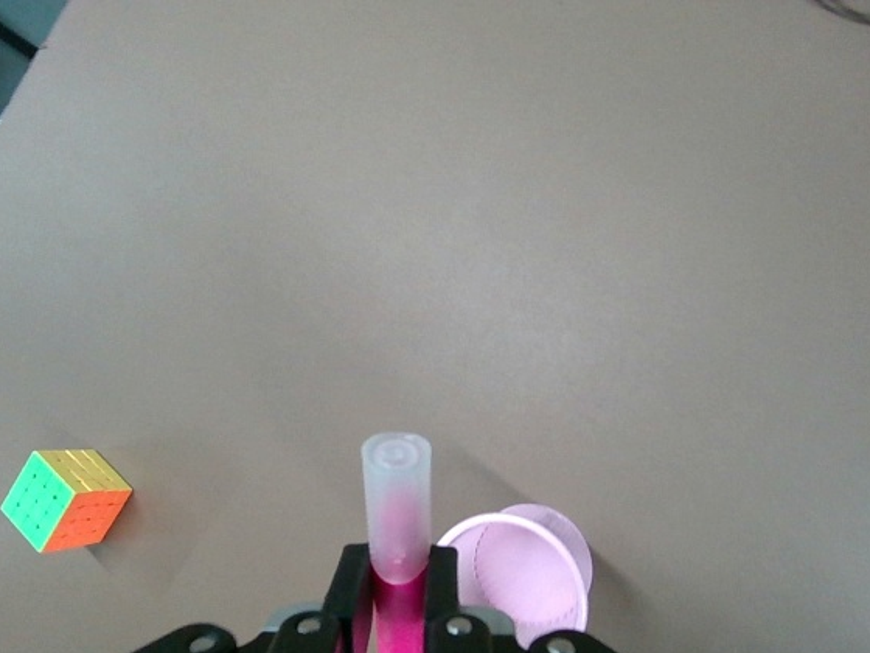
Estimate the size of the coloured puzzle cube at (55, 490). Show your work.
Real size: about 8.8 cm
Endpoints: (28, 462), (102, 537)
Size in the image = sqrt((102 - 28)^2 + (537 - 462)^2) = 105 px
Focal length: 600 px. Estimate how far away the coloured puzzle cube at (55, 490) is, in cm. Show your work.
Depth = focal length * real size / size in the image = 600 * 8.8 / 105 = 50.3 cm
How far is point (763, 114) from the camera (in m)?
0.39
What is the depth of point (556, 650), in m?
0.11
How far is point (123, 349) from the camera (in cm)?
54.3
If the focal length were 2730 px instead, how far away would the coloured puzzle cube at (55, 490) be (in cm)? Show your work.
Depth = focal length * real size / size in the image = 2730 * 8.8 / 105 = 228.8 cm
